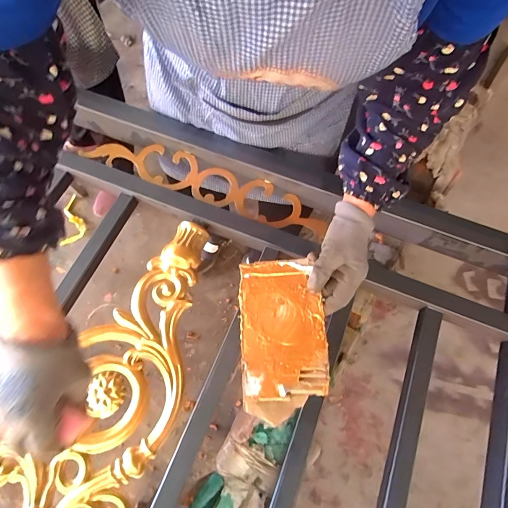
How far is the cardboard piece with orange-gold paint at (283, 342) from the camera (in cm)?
43.3
